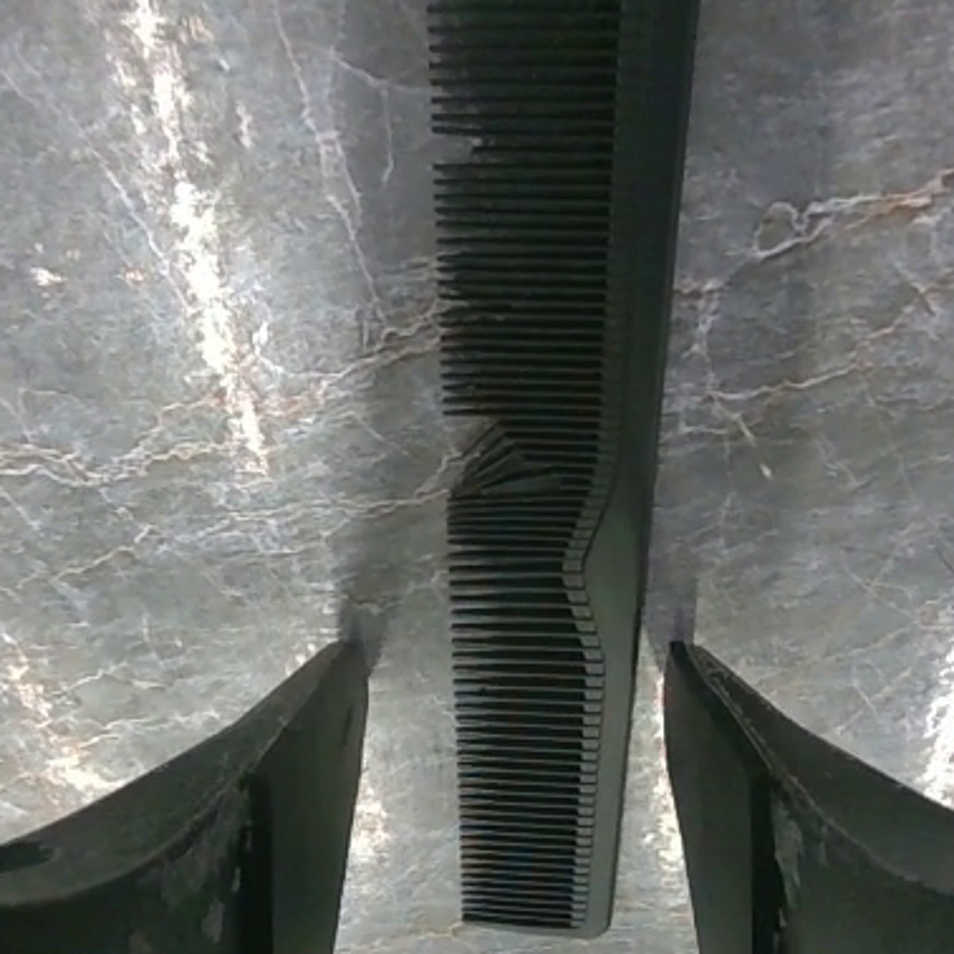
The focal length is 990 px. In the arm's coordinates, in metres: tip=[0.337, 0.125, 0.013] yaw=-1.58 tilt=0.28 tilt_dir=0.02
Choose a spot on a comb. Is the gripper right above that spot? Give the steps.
Comb: at (564, 18)
Spot straight below the gripper: (515, 656)
Error right in the image ≈ 0.005 m
Error up in the image ≈ 0.088 m
Image right, in the arm's axes = (cos(yaw), sin(yaw)) = (cos(-1.58), sin(-1.58)) = (-0.009, -1.000)
Image up, in the arm's axes = (-sin(yaw), cos(yaw)) = (1.000, -0.009)
Move = error right · image right + error up · image up = 0.005 · (-0.009, -1.000) + 0.088 · (1.000, -0.009) = (0.088, -0.006) m
New position = tip + move = (0.337, 0.125) + (0.088, -0.006) = (0.425, 0.119) m
Distance to move = √(0.088² + (-0.006)²) = 0.088 m
Lined up (within 0.02 m)? 0.088 ≥ 0.02, so no
